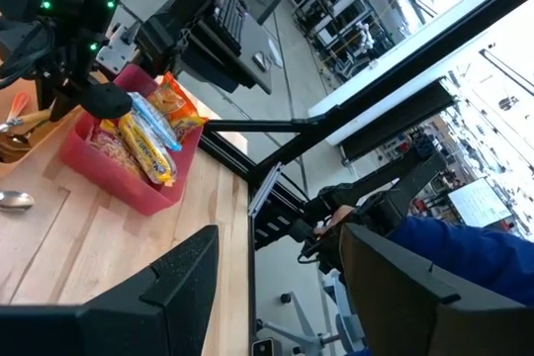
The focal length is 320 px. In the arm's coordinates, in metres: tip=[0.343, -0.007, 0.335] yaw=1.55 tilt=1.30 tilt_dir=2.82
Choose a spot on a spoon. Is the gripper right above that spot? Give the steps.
Spoon: at (13, 202)
Where the gripper would land: below the picture
Gap right in the picture ≈ -0.071 m
Gap up in the picture ≈ 0.197 m
Picture right, in the arm's axes = (cos(yaw), sin(yaw)) = (cos(1.55), sin(1.55)) = (0.021, 1.000)
Picture up, in the arm's axes = (-sin(yaw), cos(yaw)) = (-1.000, 0.021)
Move = gap right × picture right + gap up × picture up = -0.071 × (0.021, 1.000) + 0.197 × (-1.000, 0.021) = (-0.198, -0.067) m
Target = tip + move = (0.343, -0.007) + (-0.198, -0.067) = (0.145, -0.074) m
Distance to move = √((-0.198)² + (-0.067)²) = 0.209 m
Lined up (within 0.02 m)? 0.209 ≥ 0.02, so no
